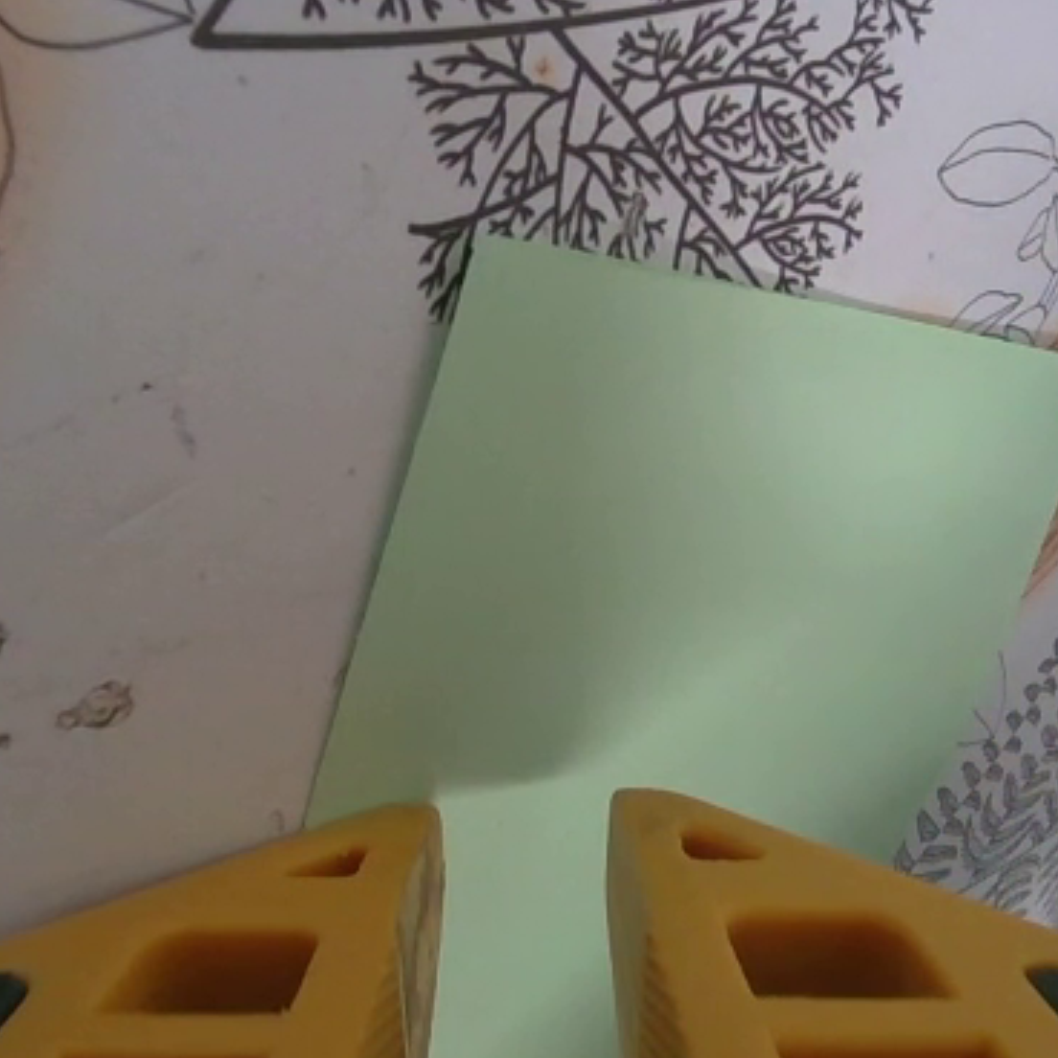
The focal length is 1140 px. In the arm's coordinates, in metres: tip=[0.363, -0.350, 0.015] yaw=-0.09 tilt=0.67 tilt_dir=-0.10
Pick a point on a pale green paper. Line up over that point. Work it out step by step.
Pale green paper: at (717, 536)
Spot straight below the gripper: (486, 818)
Gap right in the image ≈ 0.026 m
Gap up in the image ≈ 0.018 m
Image right, in the arm's axes = (cos(yaw), sin(yaw)) = (cos(-0.09), sin(-0.09)) = (0.996, -0.090)
Image up, in the arm's axes = (-sin(yaw), cos(yaw)) = (0.090, 0.996)
Move = gap right × image right + gap up × image up = 0.026 × (0.996, -0.090) + 0.018 × (0.090, 0.996) = (0.028, 0.016) m
Goal = tip + move = (0.363, -0.350) + (0.028, 0.016) = (0.391, -0.334) m
Distance to move = √(0.028² + 0.016²) = 0.032 m
Lined up to begin with (within 0.02 m)? 0.032 ≥ 0.02, so no
